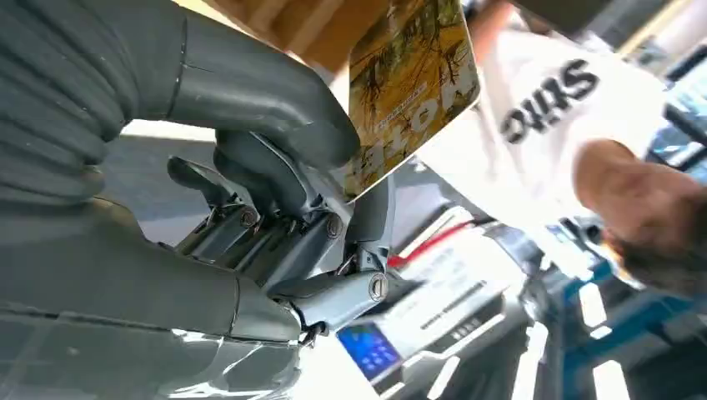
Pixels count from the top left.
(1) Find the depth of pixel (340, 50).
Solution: Somewhere near 257 mm.
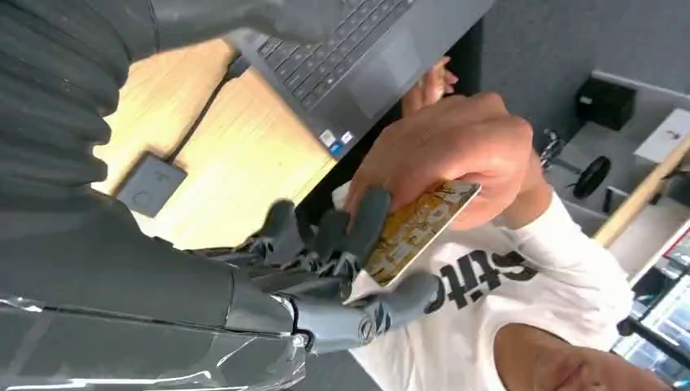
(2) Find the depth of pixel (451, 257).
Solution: Somewhere near 668 mm.
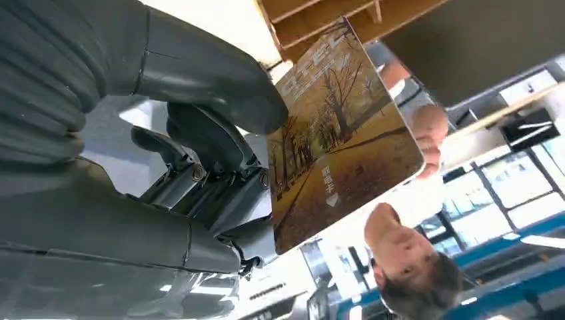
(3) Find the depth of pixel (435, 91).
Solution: Somewhere near 299 mm.
